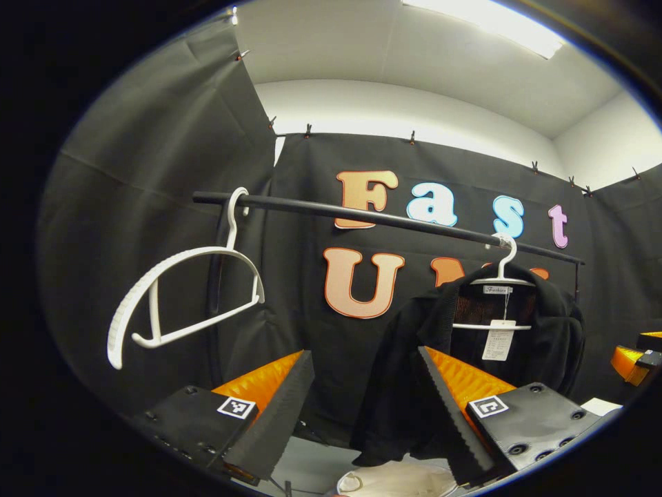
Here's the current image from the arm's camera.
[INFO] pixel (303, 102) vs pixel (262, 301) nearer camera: pixel (262, 301)
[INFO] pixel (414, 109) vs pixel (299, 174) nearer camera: pixel (299, 174)
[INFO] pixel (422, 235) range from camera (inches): 33.2
